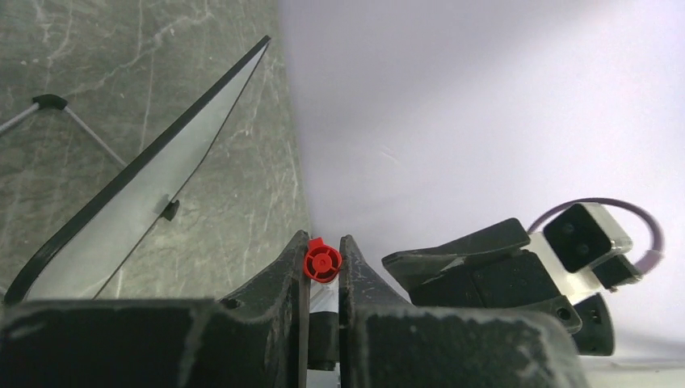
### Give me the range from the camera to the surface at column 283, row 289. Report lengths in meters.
0.086

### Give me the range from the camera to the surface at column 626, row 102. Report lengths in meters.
0.638

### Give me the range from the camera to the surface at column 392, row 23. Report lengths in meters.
0.760

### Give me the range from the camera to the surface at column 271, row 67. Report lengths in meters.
0.736

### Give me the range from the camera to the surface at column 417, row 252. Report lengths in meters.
0.226

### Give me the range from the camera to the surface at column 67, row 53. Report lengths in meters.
0.341

